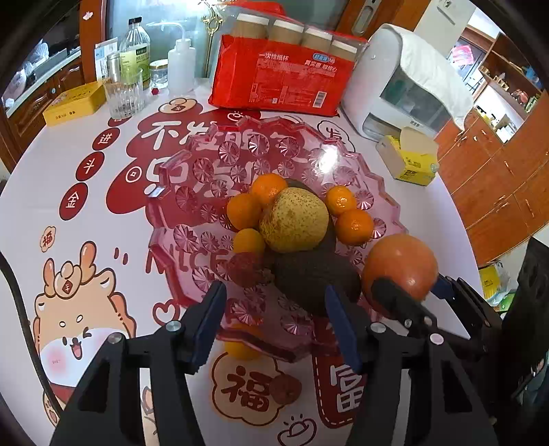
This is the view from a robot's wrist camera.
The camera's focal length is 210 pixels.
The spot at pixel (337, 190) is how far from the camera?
23.9 centimeters.
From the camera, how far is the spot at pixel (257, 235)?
20.6 centimeters.
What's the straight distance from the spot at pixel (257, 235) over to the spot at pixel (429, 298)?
30.8 centimeters.
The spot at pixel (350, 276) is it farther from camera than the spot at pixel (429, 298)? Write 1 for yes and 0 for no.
0
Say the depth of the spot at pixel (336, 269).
15.9 centimeters.
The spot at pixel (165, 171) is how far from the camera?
17.2 centimeters.
